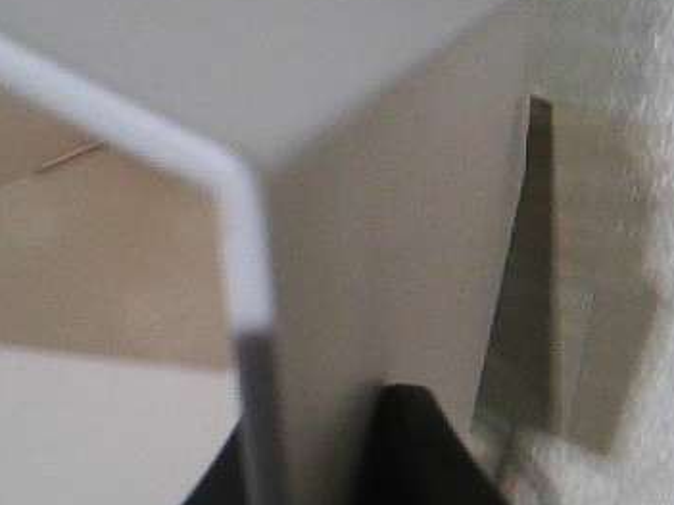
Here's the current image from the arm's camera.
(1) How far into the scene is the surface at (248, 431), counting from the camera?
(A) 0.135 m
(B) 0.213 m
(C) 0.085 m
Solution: C
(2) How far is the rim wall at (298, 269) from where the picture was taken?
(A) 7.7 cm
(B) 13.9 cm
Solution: A
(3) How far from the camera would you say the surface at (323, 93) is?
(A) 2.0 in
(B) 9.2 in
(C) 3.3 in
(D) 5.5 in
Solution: C
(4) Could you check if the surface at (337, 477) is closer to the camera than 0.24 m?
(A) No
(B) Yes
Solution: B
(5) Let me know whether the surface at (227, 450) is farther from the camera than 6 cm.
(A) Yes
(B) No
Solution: A
